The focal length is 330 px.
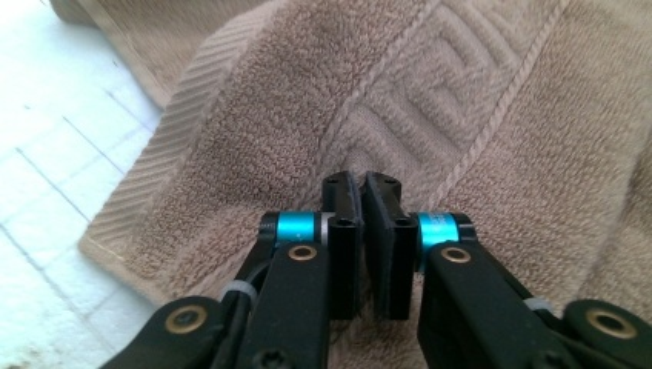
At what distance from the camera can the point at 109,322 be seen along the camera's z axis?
0.351 feet

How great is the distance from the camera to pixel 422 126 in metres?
0.12

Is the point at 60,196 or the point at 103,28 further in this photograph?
the point at 103,28

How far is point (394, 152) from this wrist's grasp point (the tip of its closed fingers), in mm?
26

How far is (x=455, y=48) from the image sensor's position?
13.1 cm

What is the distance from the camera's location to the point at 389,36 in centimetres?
12.1

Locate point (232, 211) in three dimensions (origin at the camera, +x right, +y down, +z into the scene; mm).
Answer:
(-30, 9, 108)

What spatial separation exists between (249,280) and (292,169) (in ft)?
0.17

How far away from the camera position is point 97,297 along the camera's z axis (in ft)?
0.36

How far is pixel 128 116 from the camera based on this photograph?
0.14 metres

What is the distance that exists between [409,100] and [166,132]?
8.5cm

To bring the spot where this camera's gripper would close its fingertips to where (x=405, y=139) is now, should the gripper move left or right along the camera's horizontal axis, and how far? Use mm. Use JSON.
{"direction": "right", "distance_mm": 20}

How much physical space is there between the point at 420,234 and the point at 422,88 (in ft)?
0.22

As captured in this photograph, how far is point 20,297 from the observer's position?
0.11 metres

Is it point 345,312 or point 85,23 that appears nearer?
point 345,312

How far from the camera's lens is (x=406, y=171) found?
123mm

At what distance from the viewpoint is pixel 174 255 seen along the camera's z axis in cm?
9.6

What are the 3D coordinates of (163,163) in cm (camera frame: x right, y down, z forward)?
(-5.1, -0.7, 10.5)

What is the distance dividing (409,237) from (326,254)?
0.02 meters

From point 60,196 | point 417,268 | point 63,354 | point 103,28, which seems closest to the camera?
point 417,268

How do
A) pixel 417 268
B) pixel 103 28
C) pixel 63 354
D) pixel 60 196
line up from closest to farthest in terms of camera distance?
pixel 417 268, pixel 63 354, pixel 60 196, pixel 103 28

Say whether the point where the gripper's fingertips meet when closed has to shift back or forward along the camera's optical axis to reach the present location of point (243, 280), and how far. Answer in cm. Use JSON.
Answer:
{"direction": "back", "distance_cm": 4.5}

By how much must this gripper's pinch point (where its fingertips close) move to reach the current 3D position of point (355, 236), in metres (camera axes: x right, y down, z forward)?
(-0.002, 0.005, -0.033)

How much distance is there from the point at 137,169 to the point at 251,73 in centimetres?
4.7

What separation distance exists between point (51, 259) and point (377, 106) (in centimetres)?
12.4

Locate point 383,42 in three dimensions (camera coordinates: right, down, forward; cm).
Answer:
(2.1, -5.1, 12.0)
